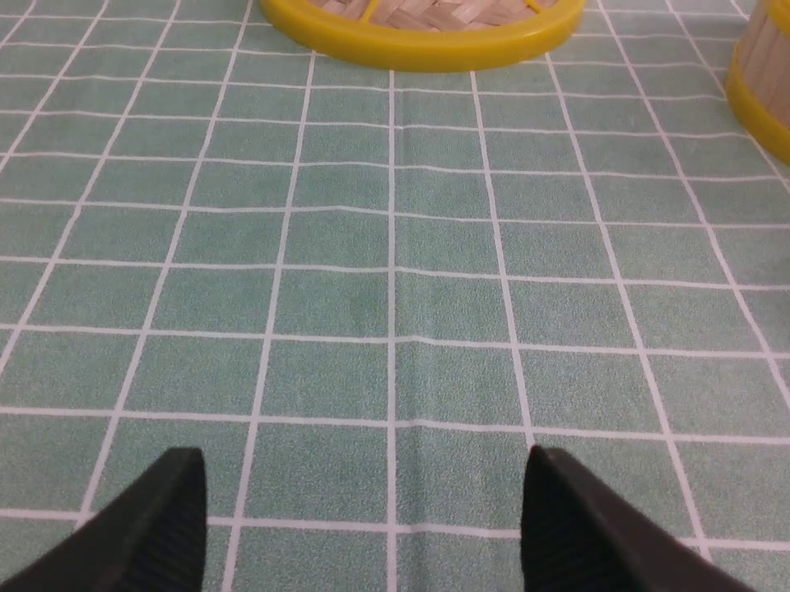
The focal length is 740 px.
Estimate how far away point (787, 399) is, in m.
0.284
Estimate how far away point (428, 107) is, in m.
0.428
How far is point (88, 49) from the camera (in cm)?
46.7
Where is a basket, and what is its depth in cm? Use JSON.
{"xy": [411, 35], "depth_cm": 45.0}
